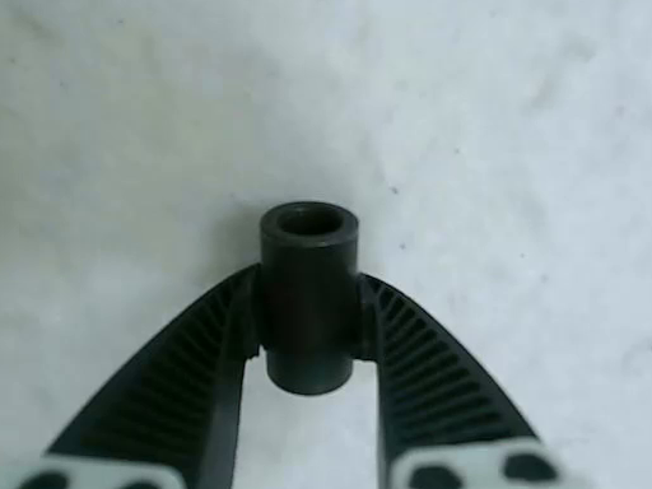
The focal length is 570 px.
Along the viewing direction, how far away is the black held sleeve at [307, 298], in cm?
11.2
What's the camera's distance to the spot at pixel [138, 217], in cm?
12.2
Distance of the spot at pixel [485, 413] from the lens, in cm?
9.1
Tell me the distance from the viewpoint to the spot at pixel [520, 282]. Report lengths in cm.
12.7
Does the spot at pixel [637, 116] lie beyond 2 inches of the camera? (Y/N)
Y
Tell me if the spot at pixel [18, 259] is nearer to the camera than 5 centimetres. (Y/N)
N
